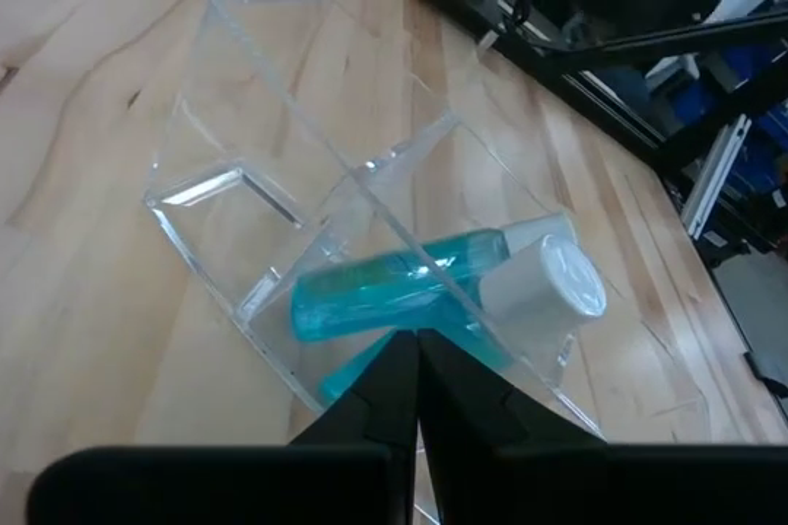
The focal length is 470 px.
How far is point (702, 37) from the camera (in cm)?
48.3
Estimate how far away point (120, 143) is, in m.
0.18
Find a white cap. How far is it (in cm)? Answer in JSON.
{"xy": [543, 296], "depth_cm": 10.3}
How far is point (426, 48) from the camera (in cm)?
39.3
